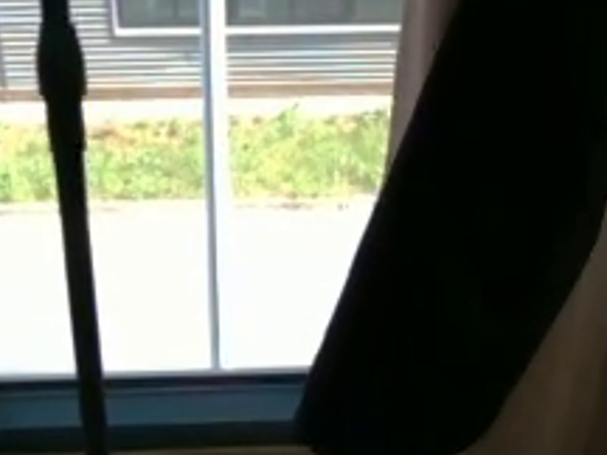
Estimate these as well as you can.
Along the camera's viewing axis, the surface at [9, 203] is 1.3 m out.
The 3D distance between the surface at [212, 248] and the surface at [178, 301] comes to 0.1 m.
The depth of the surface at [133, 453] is 1.4 m.
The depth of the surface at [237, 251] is 1.4 m.
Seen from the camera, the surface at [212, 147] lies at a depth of 1.3 m.
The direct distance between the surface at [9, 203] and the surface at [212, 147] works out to 0.3 m.
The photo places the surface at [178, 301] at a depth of 1.4 m.
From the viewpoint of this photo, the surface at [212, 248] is 1.4 m away.
